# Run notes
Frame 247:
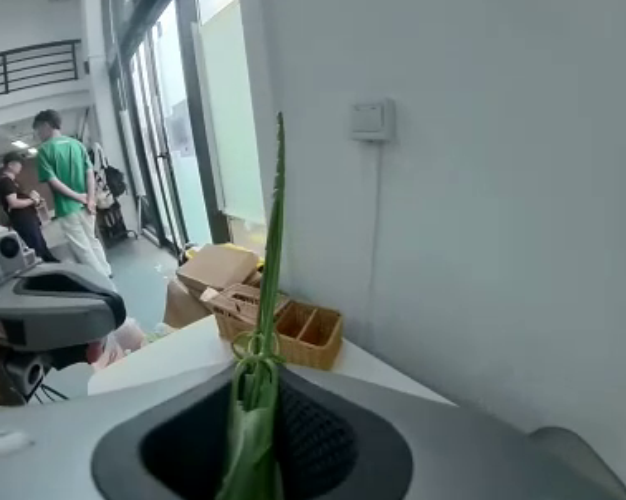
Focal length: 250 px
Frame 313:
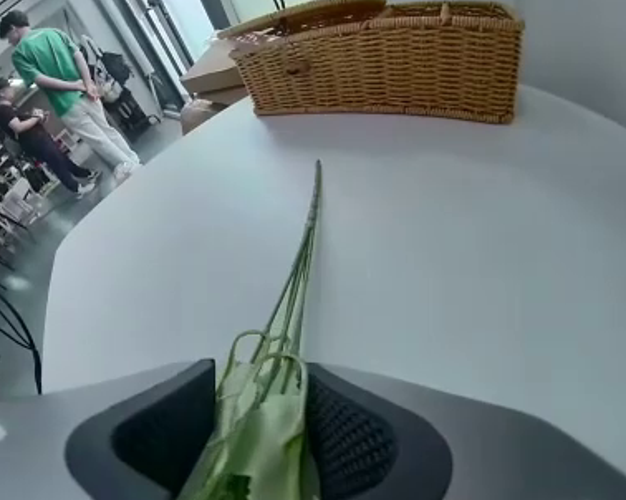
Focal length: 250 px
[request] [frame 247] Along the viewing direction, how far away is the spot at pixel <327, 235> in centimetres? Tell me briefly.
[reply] The camera is 69.1 centimeters from the spot at pixel <327, 235>.
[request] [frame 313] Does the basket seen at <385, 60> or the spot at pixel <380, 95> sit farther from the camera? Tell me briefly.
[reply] That would be the spot at pixel <380, 95>.
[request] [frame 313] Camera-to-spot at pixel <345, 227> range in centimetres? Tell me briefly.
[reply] Estimated at 17.2 centimeters.
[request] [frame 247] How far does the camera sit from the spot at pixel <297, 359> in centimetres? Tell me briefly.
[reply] Estimated at 51.3 centimeters.
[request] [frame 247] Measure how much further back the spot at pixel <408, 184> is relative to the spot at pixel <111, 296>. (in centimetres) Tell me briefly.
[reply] 38.3 centimeters farther.
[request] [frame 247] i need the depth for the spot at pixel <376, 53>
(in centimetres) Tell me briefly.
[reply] 42.7 centimeters or so.
